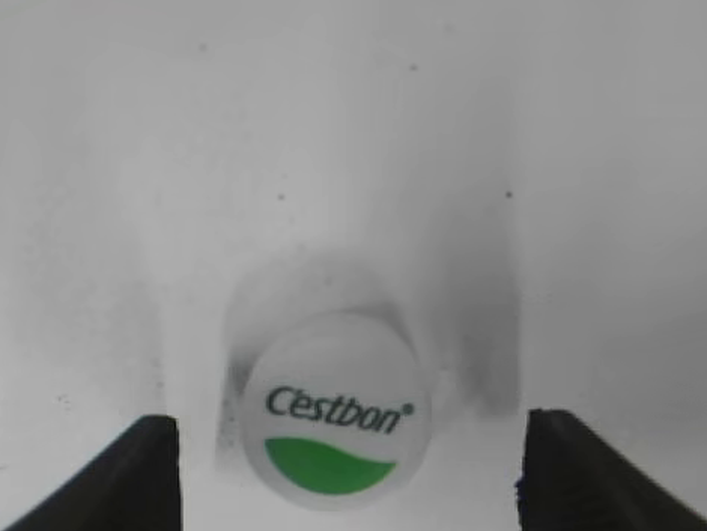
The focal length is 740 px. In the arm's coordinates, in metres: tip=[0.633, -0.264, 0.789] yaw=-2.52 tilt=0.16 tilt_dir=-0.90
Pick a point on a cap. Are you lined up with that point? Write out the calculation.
Cap: at (333, 411)
Where the gripper would land: (356, 470)
Gap right in the image ~ -0.004 m
Gap up in the image ~ 0.014 m
Image right, in the arm's axes = (cos(yaw), sin(yaw)) = (cos(-2.52), sin(-2.52)) = (-0.813, -0.582)
Image up, in the arm's axes = (-sin(yaw), cos(yaw)) = (0.582, -0.813)
Move = gap right * image right + gap up * image up = -0.004 * (-0.813, -0.582) + 0.014 * (0.582, -0.813) = (0.011, -0.009) m
Target = tip + move = (0.633, -0.264) + (0.011, -0.009) = (0.644, -0.273) m
Distance to move = sqrt(0.011**2 + (-0.009)**2) = 0.014 m
Lined up (within 0.02 m)? 0.014 < 0.02, so yes
